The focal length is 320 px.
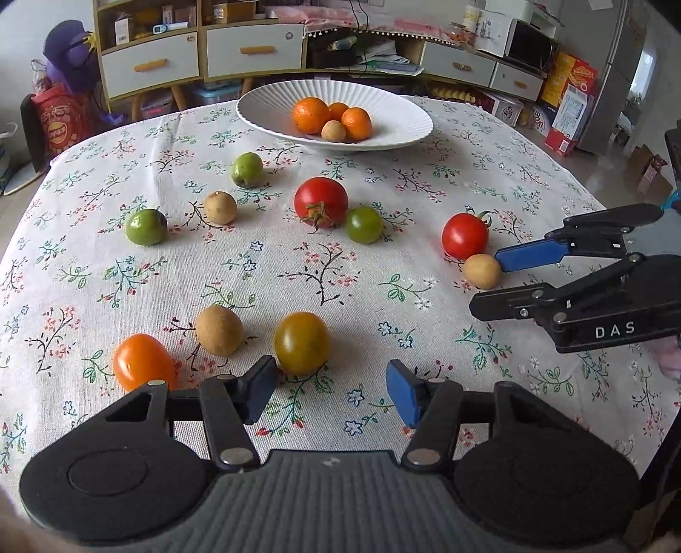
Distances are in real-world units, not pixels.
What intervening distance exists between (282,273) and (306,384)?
77 mm

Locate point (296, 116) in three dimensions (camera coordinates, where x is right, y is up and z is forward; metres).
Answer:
(-0.036, 0.181, 0.292)

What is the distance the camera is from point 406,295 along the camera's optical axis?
20.0 centimetres

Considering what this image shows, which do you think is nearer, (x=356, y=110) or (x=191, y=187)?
(x=191, y=187)

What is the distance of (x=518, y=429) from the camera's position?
0.207 feet

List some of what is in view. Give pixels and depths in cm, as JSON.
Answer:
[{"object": "yellow-green tomato", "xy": [302, 342], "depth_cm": 15.1}, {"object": "flowered white tablecloth", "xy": [340, 272], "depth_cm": 20.9}]

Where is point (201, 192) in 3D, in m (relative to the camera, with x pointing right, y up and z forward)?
(-0.113, 0.086, 0.251)

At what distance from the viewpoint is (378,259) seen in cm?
21.8

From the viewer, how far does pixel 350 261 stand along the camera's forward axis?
21.6cm

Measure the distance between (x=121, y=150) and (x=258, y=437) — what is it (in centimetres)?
36.6

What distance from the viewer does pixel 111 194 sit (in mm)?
244

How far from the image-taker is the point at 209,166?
27.2 centimetres

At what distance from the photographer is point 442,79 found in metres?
1.18

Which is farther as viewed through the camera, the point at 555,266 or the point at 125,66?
the point at 125,66

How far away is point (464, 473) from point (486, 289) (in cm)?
18.2

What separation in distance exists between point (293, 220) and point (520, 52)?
5.864 ft

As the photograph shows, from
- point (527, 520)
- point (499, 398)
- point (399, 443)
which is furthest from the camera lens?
point (399, 443)

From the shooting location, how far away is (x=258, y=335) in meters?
0.17
